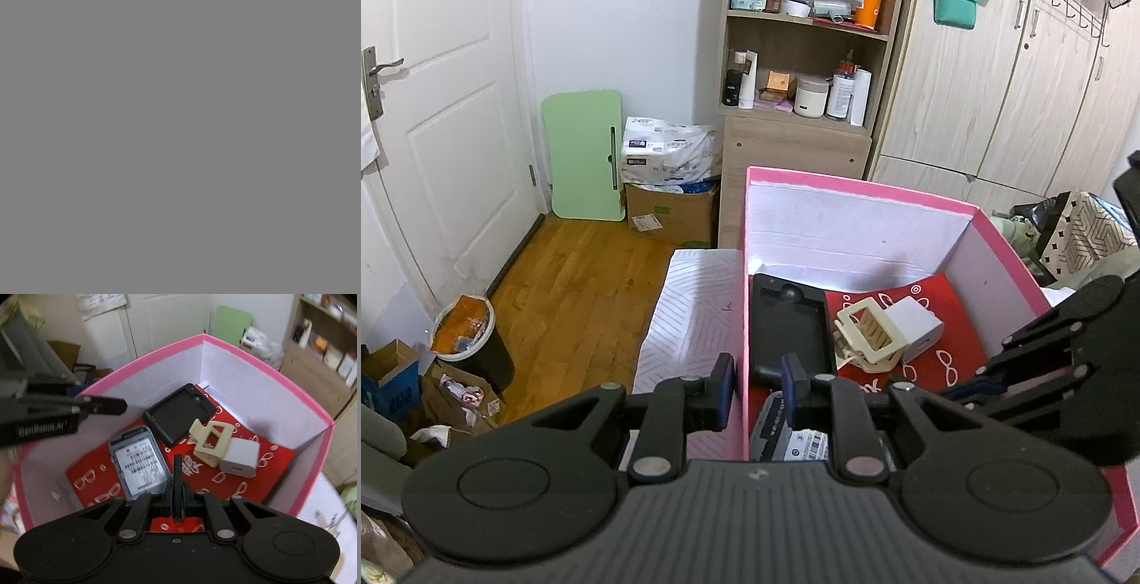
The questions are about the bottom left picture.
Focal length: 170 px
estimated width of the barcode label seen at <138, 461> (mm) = 46
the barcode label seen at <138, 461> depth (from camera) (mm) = 202
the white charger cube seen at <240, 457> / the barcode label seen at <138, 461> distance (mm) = 123
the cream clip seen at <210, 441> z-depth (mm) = 207
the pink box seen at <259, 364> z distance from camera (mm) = 162
